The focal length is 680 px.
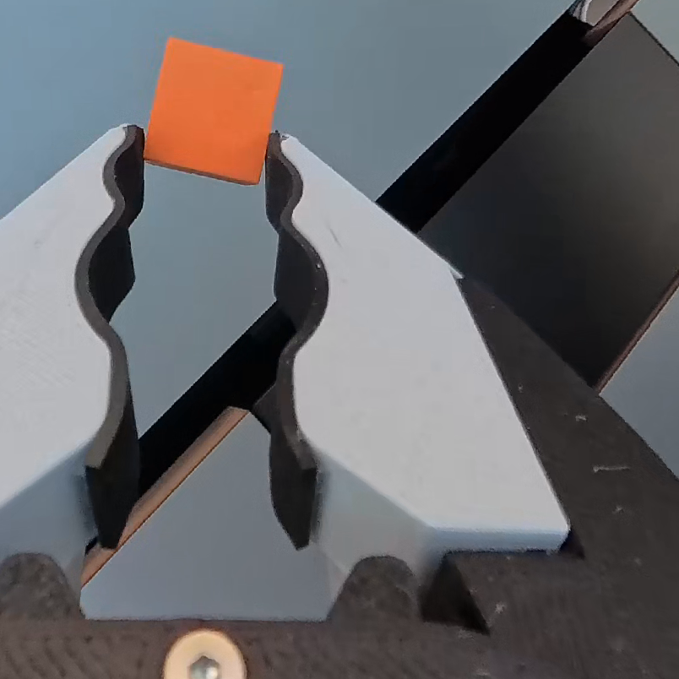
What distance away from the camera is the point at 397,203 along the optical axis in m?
0.280

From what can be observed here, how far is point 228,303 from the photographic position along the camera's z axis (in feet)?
0.805

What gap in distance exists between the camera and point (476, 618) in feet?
0.225

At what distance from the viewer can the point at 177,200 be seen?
23.9cm

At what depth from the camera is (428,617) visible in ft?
0.244

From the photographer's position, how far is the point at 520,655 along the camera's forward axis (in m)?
0.064
